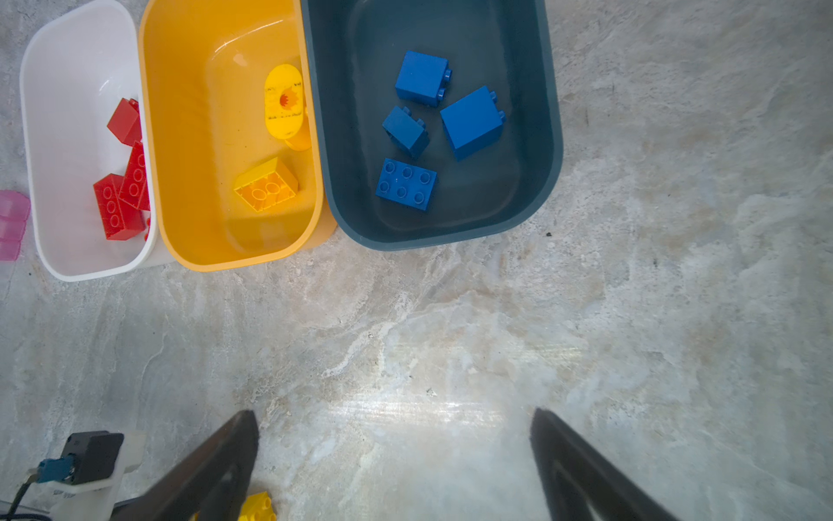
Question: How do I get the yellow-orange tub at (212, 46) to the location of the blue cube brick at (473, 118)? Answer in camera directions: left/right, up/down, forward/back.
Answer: 25.3 cm to the right, 10.9 cm down and 8.3 cm back.

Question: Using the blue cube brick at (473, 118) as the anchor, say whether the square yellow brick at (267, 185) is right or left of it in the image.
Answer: Left.

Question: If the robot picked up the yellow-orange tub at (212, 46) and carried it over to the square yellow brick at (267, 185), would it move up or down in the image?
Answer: Down.

